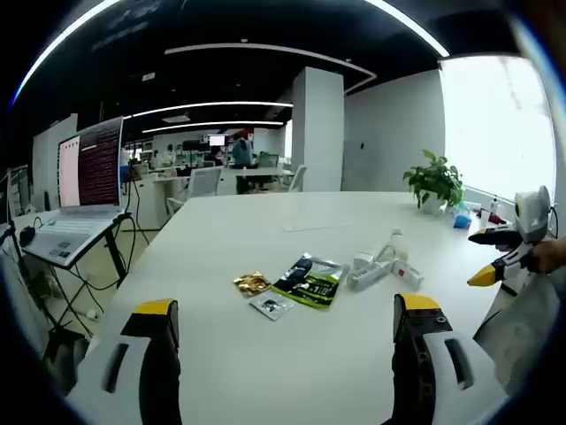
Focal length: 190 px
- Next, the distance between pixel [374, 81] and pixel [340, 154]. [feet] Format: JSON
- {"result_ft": 6}
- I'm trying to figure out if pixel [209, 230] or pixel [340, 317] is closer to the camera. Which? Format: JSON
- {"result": "pixel [340, 317]"}
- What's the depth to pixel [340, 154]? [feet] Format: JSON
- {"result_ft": 10}
